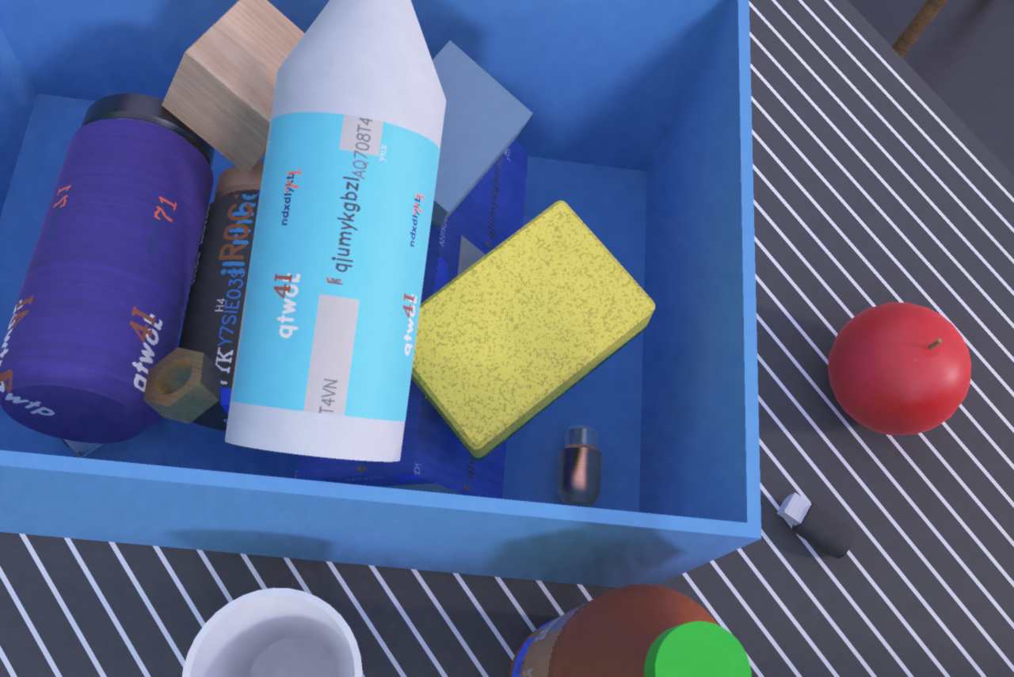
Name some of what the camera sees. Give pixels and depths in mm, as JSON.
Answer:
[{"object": "sponge", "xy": [524, 328], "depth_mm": 414}, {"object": "jar", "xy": [108, 273], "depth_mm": 393}]

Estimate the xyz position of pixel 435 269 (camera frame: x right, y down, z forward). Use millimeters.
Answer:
(-34, -32, 452)

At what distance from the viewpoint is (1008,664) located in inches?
20.59

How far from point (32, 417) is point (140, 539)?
0.342 ft

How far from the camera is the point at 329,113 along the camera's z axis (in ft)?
1.131

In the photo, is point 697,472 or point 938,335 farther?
point 938,335

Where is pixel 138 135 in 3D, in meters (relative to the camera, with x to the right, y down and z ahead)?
(-0.164, -0.090, 0.429)

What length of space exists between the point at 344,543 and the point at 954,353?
330mm

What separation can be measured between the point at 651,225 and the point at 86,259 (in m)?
0.316

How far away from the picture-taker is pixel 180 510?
390 millimetres

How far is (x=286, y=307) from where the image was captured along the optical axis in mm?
341

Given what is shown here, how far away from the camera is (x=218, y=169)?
0.569m

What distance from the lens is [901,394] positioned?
0.508 metres

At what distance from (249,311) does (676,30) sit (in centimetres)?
26.1

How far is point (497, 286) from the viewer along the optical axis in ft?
1.375

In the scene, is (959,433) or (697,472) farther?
(959,433)

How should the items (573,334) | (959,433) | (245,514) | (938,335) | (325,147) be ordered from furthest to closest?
(959,433) > (938,335) > (573,334) > (245,514) > (325,147)

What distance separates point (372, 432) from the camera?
1.138 ft
